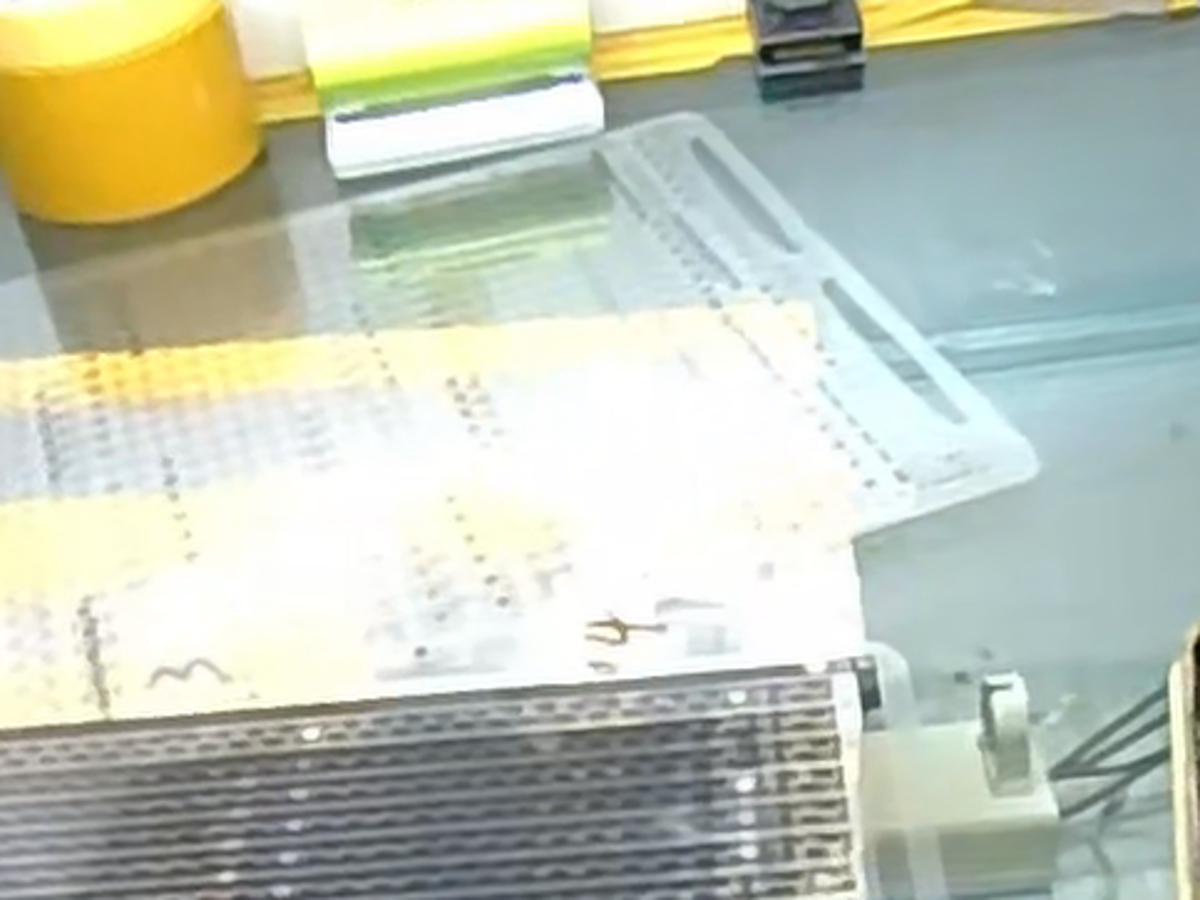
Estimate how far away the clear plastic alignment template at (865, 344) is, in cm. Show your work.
Opposite edges: (602, 143), (964, 505)
True size: about 15.6 cm
Size in the image = sqrt((964 - 602)^2 + (505 - 143)^2) = 512 px
Focal length: about 1770 px
Distance = focal length * true size / size in the image = 1770 * 15.6 / 512 = 53.9 cm
